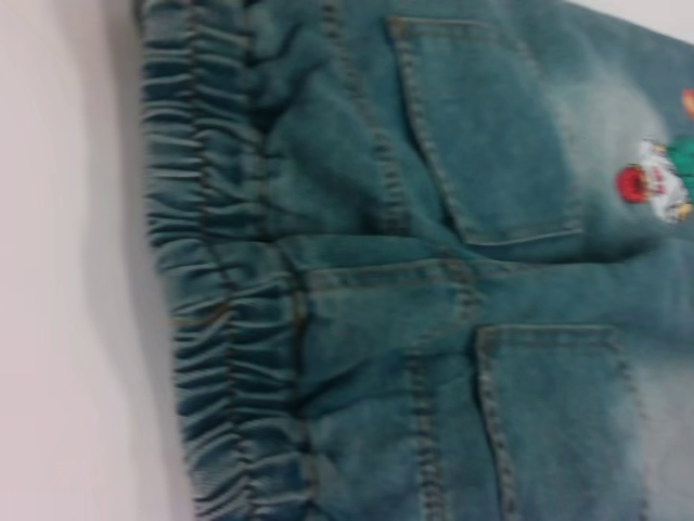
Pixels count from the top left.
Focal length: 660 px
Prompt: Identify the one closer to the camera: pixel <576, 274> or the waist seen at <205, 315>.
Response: the waist seen at <205, 315>

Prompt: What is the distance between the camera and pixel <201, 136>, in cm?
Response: 21.7cm

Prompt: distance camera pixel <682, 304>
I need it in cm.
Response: 36.9cm

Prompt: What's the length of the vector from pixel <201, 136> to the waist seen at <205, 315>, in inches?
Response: 2.4in

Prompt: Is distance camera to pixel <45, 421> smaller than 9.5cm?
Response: no

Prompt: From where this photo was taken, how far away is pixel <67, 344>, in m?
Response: 0.194m

